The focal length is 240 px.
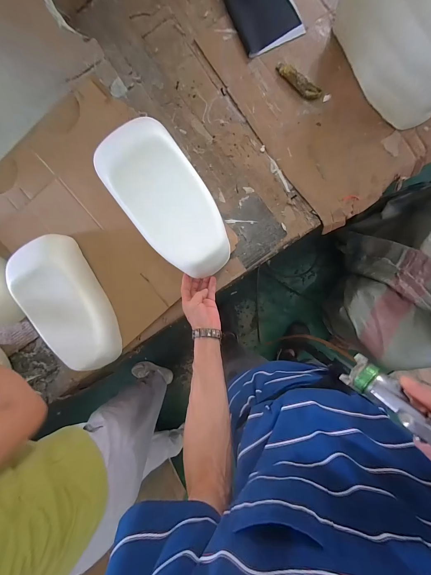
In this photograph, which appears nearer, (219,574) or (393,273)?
(219,574)

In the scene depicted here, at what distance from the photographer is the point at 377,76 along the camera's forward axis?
2.067ft

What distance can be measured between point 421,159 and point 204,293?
0.734 metres

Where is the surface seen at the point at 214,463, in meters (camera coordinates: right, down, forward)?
(-0.002, 0.275, 0.378)

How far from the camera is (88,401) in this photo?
4.411 feet

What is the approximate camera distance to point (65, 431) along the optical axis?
0.596 m

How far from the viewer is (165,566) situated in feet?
0.705

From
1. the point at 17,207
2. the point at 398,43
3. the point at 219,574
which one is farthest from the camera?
the point at 17,207

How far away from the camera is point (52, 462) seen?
51.5 centimetres

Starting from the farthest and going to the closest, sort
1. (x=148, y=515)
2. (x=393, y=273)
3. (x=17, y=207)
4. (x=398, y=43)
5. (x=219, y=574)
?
(x=393, y=273)
(x=17, y=207)
(x=398, y=43)
(x=148, y=515)
(x=219, y=574)

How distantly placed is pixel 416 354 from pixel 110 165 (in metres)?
1.257

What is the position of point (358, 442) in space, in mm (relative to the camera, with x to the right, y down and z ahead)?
(189, 206, 321)

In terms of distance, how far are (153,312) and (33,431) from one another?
13.69 inches

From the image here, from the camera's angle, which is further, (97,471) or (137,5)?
(137,5)

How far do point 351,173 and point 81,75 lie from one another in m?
0.815

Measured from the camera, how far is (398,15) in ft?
1.728

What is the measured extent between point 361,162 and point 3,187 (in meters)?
1.008

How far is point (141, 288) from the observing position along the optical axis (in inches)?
26.19

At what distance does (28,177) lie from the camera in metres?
0.674

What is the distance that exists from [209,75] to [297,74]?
0.820ft

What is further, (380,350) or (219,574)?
(380,350)

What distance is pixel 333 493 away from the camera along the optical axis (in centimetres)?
26.4

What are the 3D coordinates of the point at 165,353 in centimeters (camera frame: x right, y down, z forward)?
(-30.1, 39.8, 146.1)
